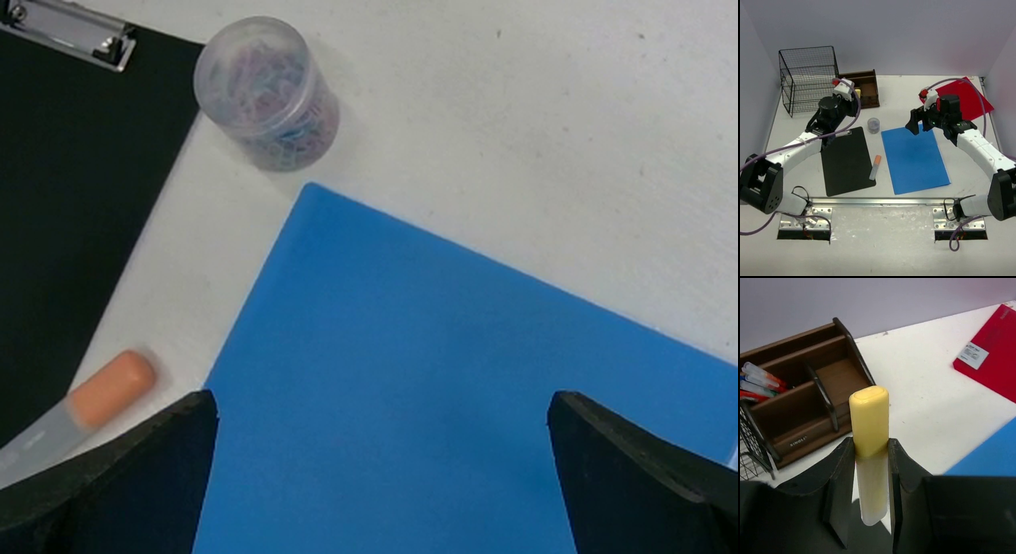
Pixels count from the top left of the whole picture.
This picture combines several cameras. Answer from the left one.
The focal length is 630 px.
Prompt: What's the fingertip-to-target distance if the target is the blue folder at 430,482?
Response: 6.4 in.

